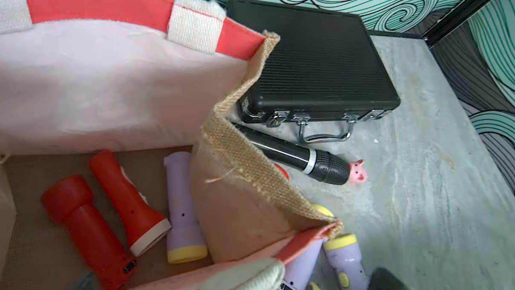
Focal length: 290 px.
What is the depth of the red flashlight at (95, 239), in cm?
28.8
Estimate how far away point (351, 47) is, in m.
0.532
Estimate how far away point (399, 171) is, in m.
0.523
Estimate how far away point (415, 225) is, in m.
0.482
